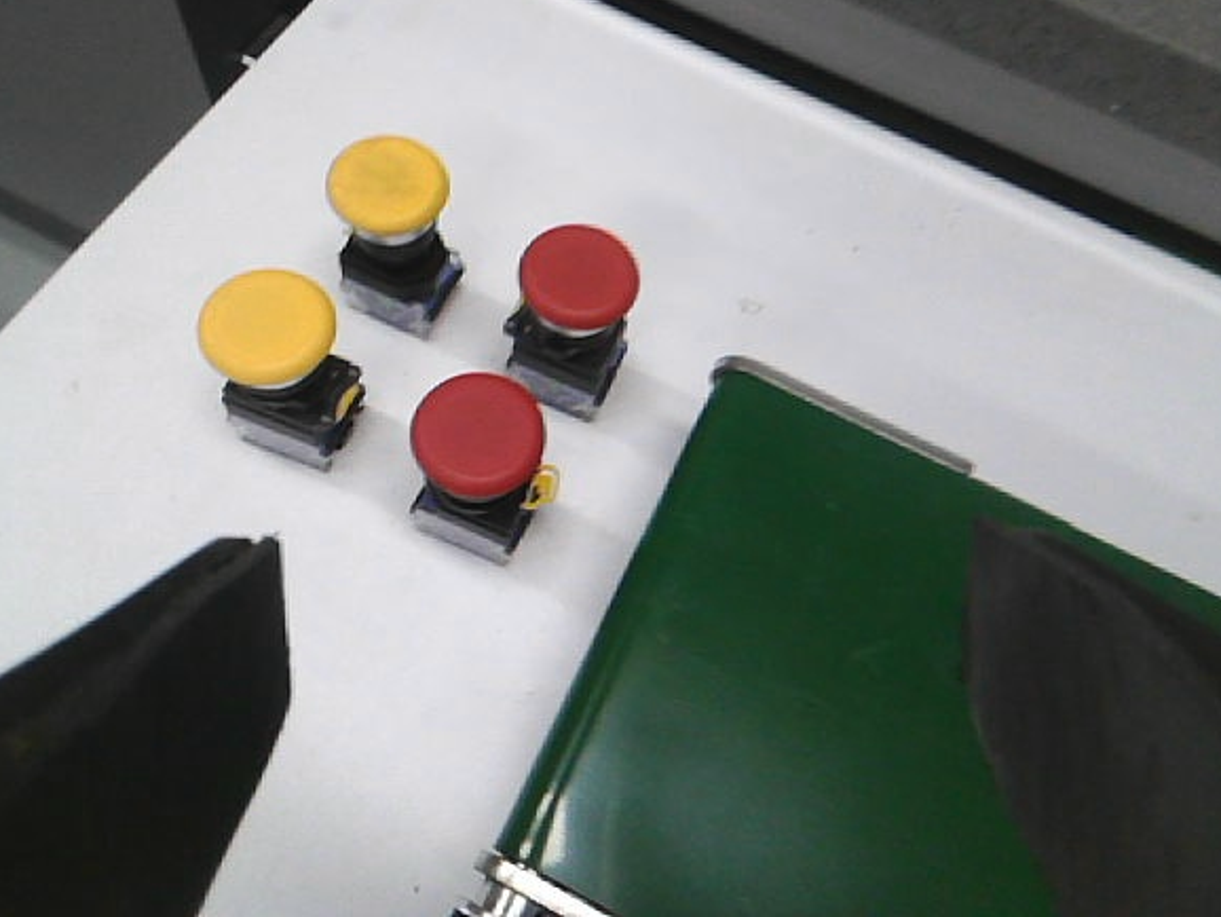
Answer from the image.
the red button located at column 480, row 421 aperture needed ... 37mm
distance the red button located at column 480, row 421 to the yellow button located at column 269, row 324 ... 67mm
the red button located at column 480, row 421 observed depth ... 292mm
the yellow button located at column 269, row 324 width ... 37mm
